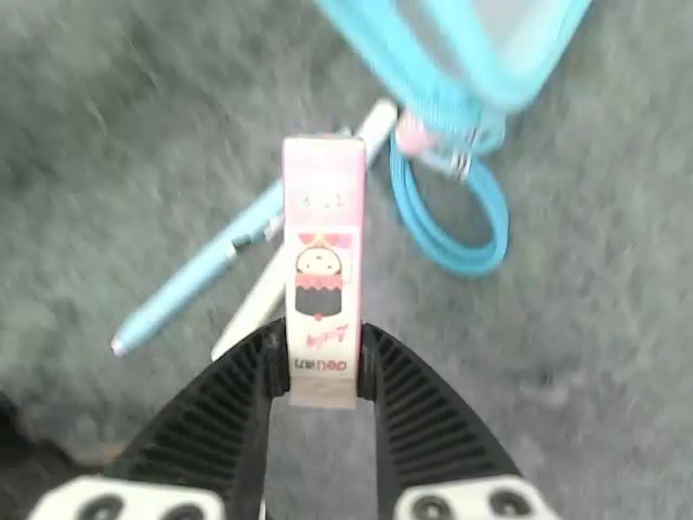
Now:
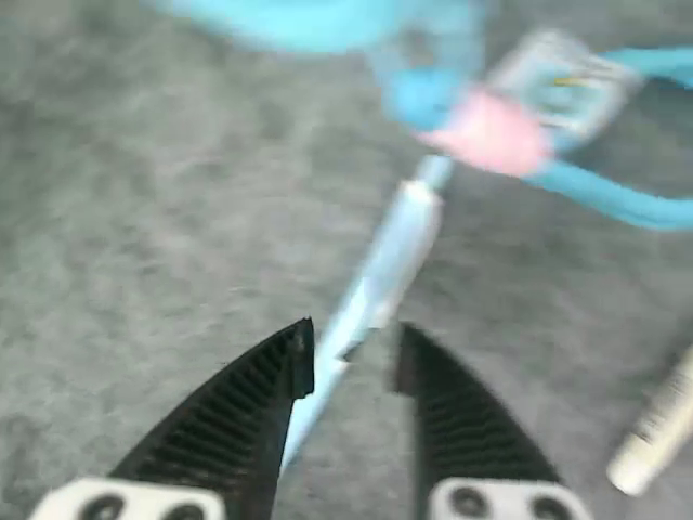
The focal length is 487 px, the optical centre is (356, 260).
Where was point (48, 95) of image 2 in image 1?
[197, 79]
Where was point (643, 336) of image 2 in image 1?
[528, 347]
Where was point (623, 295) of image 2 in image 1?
[521, 315]
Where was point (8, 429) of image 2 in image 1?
[54, 308]
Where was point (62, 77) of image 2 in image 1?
[212, 71]
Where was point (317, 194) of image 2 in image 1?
hidden
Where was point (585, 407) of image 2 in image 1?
[483, 390]
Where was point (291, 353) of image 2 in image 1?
on the gripper
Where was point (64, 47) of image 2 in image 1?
[221, 53]
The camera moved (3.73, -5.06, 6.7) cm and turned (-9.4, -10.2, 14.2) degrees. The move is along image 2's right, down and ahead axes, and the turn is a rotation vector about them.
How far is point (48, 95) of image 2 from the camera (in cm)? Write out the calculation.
Same point in image 1: (197, 79)
Lens distortion: small
Corrected for the turn = (197, 79) rotated by (9.4, 10.2, -14.2) degrees = (231, 30)
Shift in x = 231 - 48 = 183 px
Pixels from centre = 231 - 356 = -125 px
Depth = (focal length · move right - pixels from centre · move ahead) / shift = (487 · 3.73 - (-125) · 6.7) / 183 = (1816.51 - (-837.5)) / 183 = 2654.01 / 183 = 14.5 cm
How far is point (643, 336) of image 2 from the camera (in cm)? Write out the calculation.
Same point in image 1: (528, 347)
Lens distortion: small
Corrected for the turn = (528, 347) rotated by (9.4, 10.2, -14.2) degrees = (638, 211)
Shift in y = 211 - 336 = -125 px
Pixels from centre = 211 - 260 = -49 px
Depth = (focal length · move down - pixels from centre · move ahead) / shift = (487 · (-5.06) - (-49) · 6.7) / (-125) = (-2464.22 - (-328.3)) / (-125) = -2135.92 / (-125) = 17.1 cm
